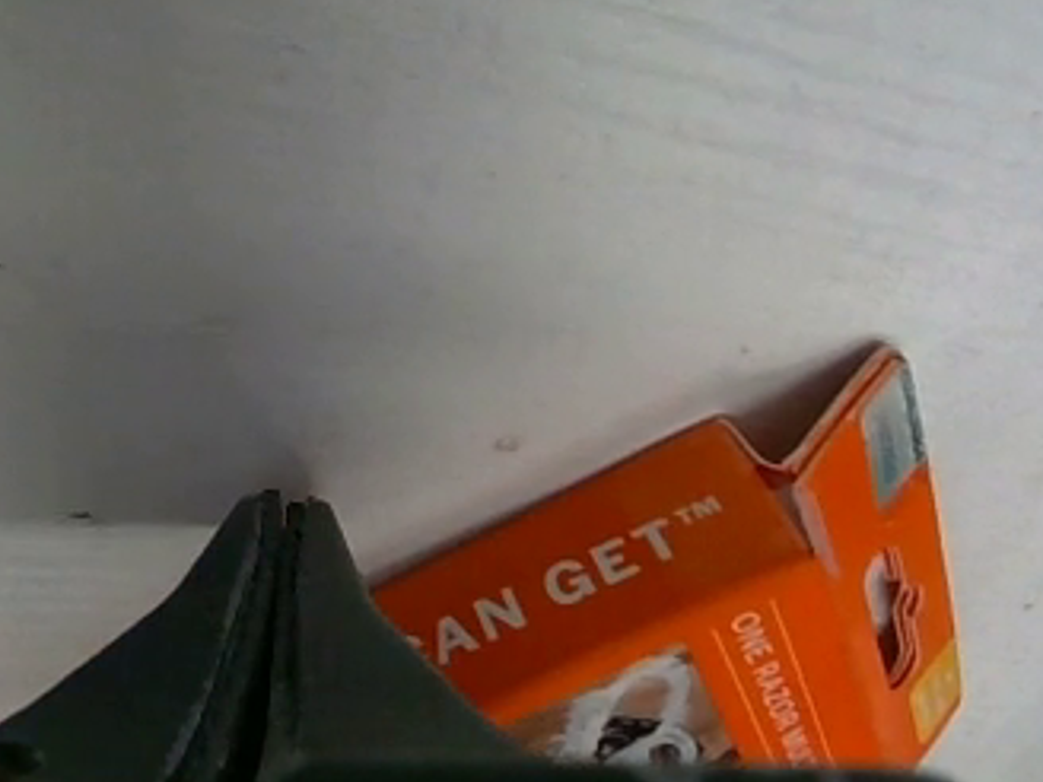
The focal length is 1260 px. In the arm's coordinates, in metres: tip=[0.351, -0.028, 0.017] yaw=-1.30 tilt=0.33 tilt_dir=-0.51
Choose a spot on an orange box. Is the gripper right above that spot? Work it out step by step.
Orange box: at (707, 602)
Going straight down, the gripper lands at: (286, 491)
Gap right in the picture ≈ 0.046 m
Gap up in the picture ≈ -0.007 m
Picture right, in the arm's axes = (cos(yaw), sin(yaw)) = (cos(-1.30), sin(-1.30)) = (0.267, -0.964)
Picture up, in the arm's axes = (-sin(yaw), cos(yaw)) = (0.964, 0.267)
Move = gap right × picture right + gap up × picture up = 0.046 × (0.267, -0.964) + (-0.007) × (0.964, 0.267) = (0.006, -0.046) m
New position = tip + move = (0.351, -0.028) + (0.006, -0.046) = (0.357, -0.074) m
Distance to move = √(0.006² + (-0.046)²) = 0.046 m
Lined up (within 0.02 m)? 0.046 ≥ 0.02, so no
